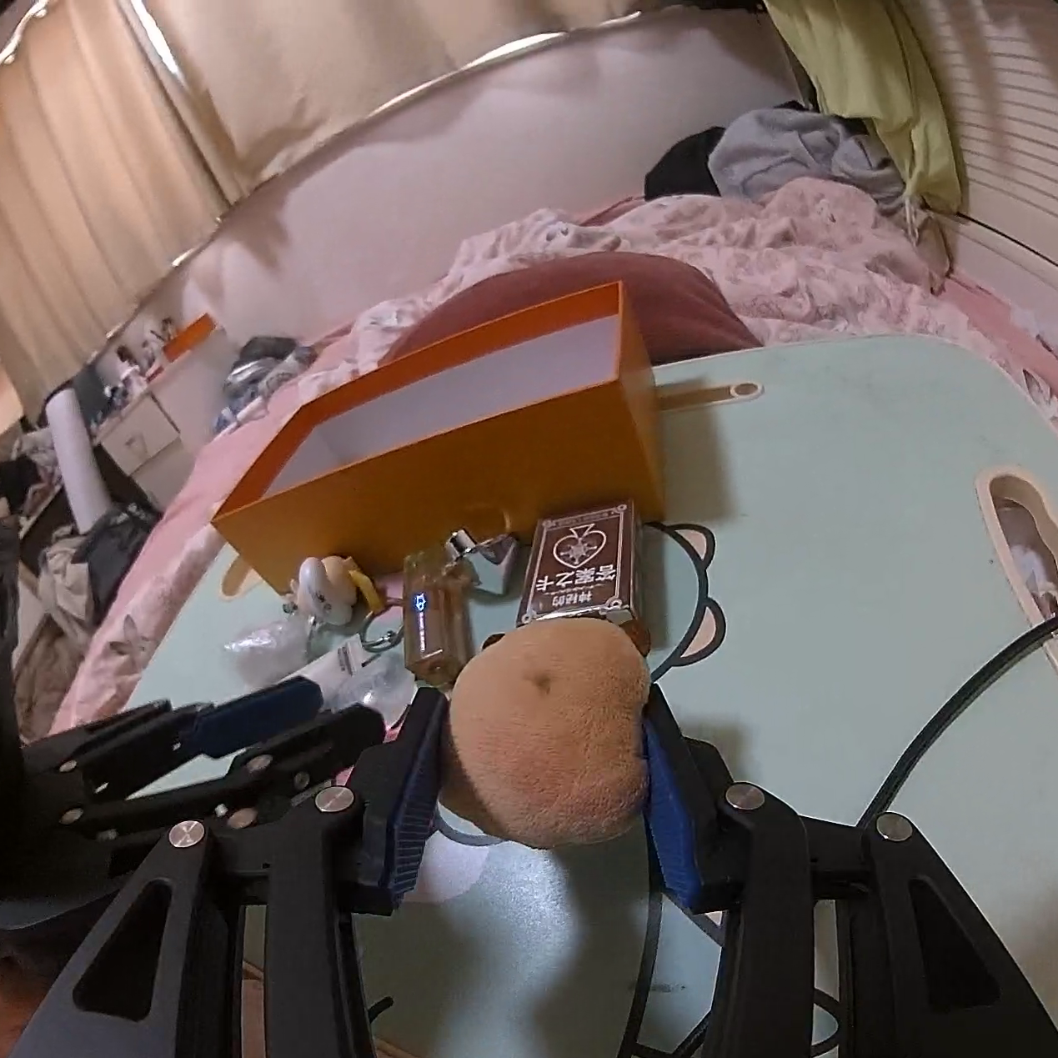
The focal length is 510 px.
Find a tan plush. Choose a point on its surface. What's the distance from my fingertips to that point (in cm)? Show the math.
Where the fingertips would meet: pixel (541, 708), depth ≈ 12.9 cm
Tan plush: pixel (544, 747), depth ≈ 9.4 cm
Forward = object depth - fingertip depth = 9.4 - 12.9 = -3.5 cm
Right of the fingertips ≈ 0.0 cm
Down from the fingertips ≈ -0.2 cm
Distance = sqrt(forward^2 + right^2 + down^2) = sqrt((-3.5)^2 + 0.0^2 + (-0.2)^2) = 3.5 cm
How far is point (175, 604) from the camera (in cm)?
44.4
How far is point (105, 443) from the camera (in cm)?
119.4
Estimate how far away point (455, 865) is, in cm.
13.7
